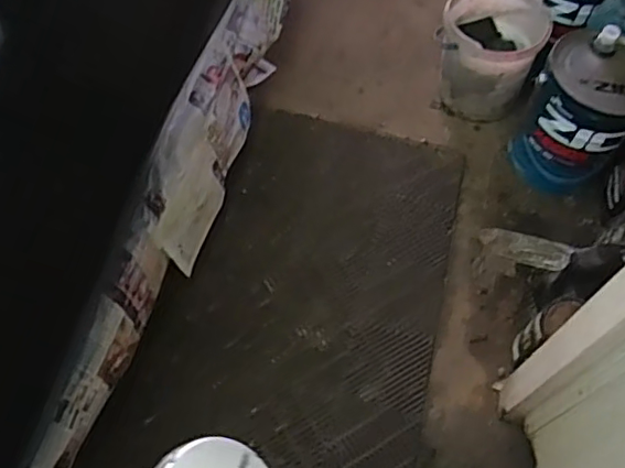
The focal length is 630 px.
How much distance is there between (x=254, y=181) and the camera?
5.814 ft

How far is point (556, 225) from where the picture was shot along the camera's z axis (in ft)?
5.866

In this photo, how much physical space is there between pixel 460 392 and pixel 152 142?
916mm

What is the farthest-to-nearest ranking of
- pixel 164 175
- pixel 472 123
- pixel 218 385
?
pixel 472 123 → pixel 218 385 → pixel 164 175

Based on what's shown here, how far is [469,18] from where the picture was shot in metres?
1.849

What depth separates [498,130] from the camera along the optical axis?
189.7 centimetres

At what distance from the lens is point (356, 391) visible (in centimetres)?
150.1

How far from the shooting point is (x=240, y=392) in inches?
59.09

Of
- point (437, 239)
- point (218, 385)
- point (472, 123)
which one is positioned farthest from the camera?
point (472, 123)

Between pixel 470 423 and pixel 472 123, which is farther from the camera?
pixel 472 123

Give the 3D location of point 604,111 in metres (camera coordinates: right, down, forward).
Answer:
(0.694, -0.291, 1.472)

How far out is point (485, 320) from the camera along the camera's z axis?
63.57 inches

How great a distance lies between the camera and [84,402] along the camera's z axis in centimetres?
121.8

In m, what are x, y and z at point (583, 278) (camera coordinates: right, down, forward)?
(0.618, 0.100, 1.418)

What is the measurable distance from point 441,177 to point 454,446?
71.7 cm

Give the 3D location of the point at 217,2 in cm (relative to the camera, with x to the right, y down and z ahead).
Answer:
(-22.3, -54.4, 148.1)

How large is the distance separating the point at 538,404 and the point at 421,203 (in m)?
0.637

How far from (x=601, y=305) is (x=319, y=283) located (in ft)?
2.485

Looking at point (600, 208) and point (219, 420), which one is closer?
point (219, 420)

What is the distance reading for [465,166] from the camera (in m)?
1.842

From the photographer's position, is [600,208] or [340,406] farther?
[600,208]

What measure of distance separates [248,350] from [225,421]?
0.575 feet

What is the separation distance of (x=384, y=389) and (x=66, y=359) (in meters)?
0.721
